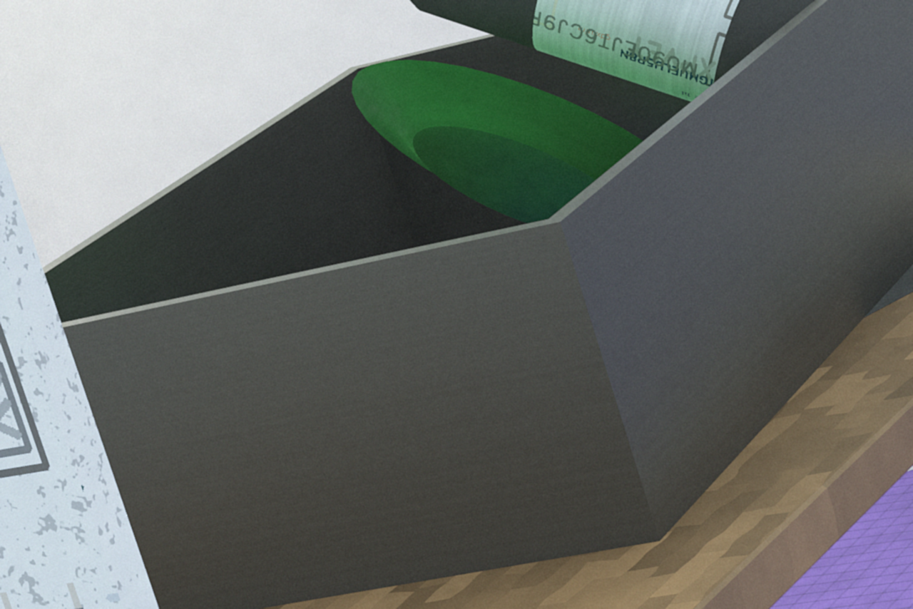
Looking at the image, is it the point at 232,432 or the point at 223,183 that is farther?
the point at 223,183

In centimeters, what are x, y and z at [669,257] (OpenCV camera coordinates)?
(11.0, -2.5, 203.4)

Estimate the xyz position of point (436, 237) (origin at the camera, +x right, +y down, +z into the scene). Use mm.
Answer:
(-13, -45, 2629)

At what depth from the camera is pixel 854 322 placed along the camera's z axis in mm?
2248

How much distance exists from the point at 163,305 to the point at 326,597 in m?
0.174

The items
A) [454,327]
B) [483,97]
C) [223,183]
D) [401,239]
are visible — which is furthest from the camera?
[401,239]

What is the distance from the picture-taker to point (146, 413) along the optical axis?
205.3 centimetres

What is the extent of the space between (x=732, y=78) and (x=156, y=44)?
289.2cm

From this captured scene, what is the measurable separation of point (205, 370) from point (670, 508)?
0.252 m

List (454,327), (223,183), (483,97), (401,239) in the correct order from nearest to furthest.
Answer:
(454,327) < (483,97) < (223,183) < (401,239)

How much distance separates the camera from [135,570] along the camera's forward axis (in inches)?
57.60

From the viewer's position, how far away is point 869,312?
7.449 feet

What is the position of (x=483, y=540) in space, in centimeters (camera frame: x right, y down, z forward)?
(1.4, 12.0, 199.9)

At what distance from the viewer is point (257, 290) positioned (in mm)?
2003

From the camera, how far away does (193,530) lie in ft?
6.775

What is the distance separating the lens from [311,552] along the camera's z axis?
6.697ft

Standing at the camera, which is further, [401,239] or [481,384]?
[401,239]

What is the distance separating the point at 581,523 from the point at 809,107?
0.379m

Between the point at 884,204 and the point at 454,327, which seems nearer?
the point at 454,327

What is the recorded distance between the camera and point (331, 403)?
2008 millimetres

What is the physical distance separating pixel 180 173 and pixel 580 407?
3.105 metres

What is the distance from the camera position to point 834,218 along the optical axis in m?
2.251

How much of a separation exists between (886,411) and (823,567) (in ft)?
9.475
